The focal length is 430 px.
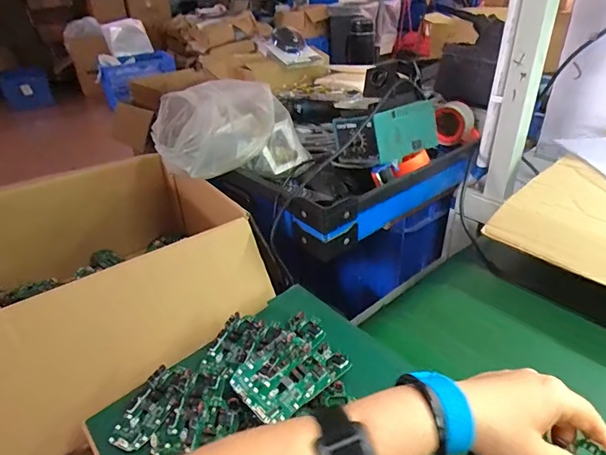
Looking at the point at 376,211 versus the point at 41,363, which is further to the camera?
the point at 376,211

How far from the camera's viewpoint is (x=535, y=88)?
677mm

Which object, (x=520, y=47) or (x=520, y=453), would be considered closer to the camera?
(x=520, y=453)

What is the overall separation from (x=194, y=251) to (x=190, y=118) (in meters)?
0.358

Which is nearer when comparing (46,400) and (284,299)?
(46,400)

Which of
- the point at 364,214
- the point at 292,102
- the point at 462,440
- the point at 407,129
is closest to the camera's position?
the point at 462,440

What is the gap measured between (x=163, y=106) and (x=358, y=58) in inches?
24.37

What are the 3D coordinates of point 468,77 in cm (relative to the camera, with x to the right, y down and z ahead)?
(33.1, -30.0, 86.3)

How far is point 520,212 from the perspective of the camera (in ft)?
1.981

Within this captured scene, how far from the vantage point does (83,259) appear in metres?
0.804

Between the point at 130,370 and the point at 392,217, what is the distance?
1.476 feet

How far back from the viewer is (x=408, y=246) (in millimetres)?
864

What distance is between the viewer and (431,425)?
0.945ft

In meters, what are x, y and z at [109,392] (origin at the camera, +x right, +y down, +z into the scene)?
(-0.223, 0.190, 0.497)

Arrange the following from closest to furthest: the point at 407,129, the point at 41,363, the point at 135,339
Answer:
the point at 41,363, the point at 135,339, the point at 407,129

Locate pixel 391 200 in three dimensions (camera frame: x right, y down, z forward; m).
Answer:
(0.140, -0.042, 0.685)

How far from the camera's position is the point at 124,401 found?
449 mm

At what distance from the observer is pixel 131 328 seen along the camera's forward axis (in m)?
0.515

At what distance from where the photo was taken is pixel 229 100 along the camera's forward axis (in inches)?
30.33

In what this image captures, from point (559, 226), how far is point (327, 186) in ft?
1.157

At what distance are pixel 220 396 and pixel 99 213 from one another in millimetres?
481

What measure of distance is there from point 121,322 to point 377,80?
0.559m

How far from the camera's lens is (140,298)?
0.521m
